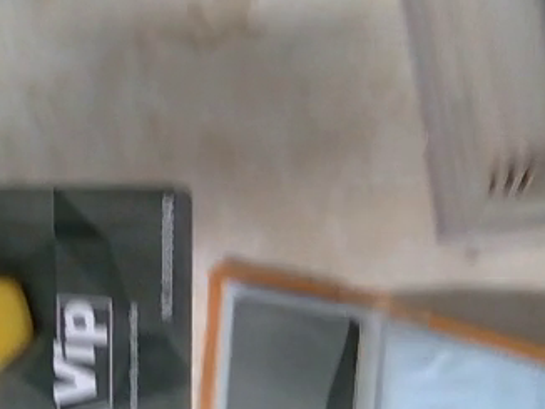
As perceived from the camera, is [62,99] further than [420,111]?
Yes

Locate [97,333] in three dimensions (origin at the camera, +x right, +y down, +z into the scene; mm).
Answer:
(-42, 31, 153)

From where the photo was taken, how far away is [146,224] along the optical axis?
0.490 ft

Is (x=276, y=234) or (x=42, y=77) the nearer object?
(x=276, y=234)

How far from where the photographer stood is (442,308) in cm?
19.8

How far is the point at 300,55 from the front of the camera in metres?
0.236

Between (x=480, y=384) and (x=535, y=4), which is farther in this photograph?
(x=480, y=384)

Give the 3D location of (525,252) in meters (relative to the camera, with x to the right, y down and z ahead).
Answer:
(0.069, 0.013, 0.182)

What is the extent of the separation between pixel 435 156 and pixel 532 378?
7.0 centimetres

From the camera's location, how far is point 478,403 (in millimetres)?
177

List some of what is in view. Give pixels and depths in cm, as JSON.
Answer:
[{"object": "dark card", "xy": [107, 267], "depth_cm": 15.2}]

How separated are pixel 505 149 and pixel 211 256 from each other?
154 mm

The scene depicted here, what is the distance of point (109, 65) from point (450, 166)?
0.180m

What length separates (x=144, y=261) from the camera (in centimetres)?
15.0

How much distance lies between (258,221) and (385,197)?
55 mm

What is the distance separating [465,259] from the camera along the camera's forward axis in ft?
0.635

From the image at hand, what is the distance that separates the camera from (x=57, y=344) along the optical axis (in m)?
0.156

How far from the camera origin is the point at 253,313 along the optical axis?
0.244m
